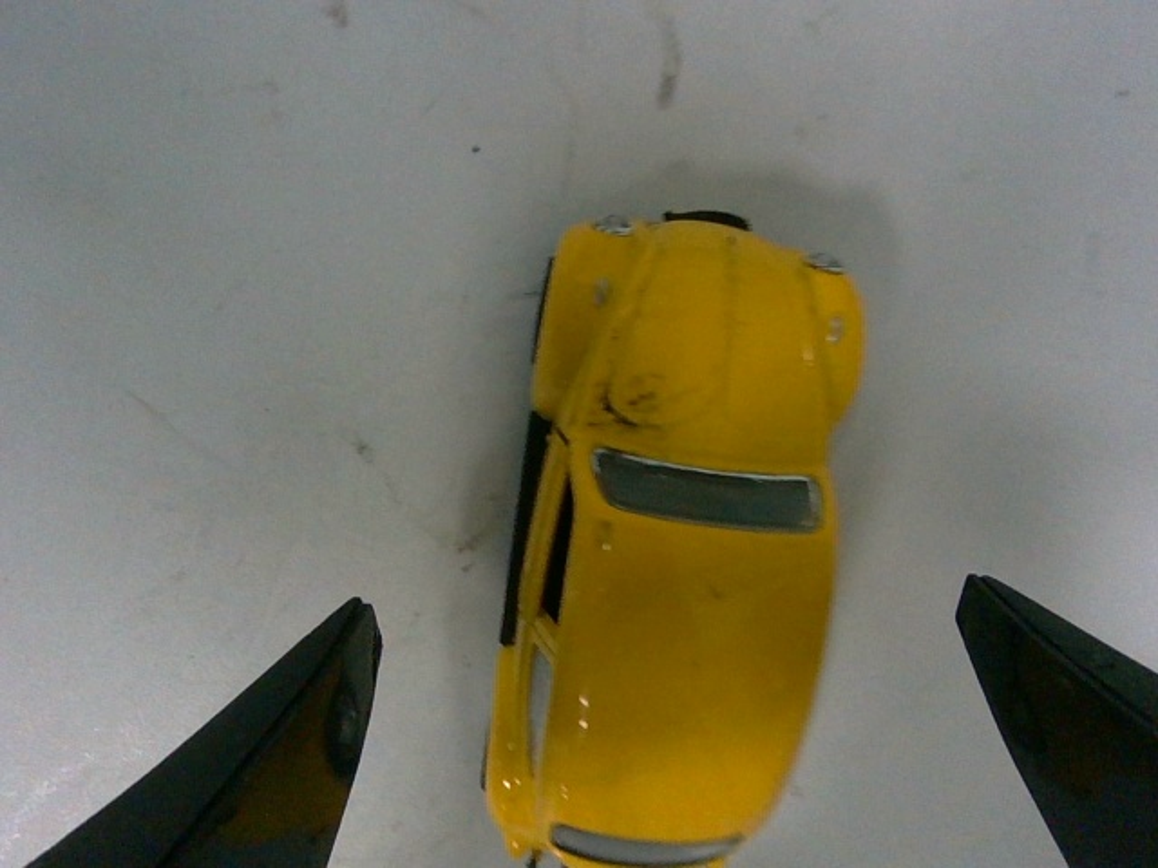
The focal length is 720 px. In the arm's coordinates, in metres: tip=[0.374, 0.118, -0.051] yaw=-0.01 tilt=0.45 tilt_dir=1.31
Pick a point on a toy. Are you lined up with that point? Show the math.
Toy: pixel (697, 344)
Going straight down, the gripper lands at: (636, 604)
Gap right in the picture ≈ 0.006 m
Gap up in the picture ≈ 0.035 m
Picture right, in the arm's axes = (cos(yaw), sin(yaw)) = (cos(-0.01), sin(-0.01)) = (1.000, -0.010)
Picture up, in the arm's axes = (-sin(yaw), cos(yaw)) = (0.010, 1.000)
Move = gap right × picture right + gap up × picture up = 0.006 × (1.000, -0.010) + 0.035 × (0.010, 1.000) = (0.006, 0.035) m
Goal = tip + move = (0.374, 0.118) + (0.006, 0.035) = (0.380, 0.153) m
Distance to move = √(0.006² + 0.035²) = 0.036 m
Lined up (within 0.02 m)? 0.036 ≥ 0.02, so no
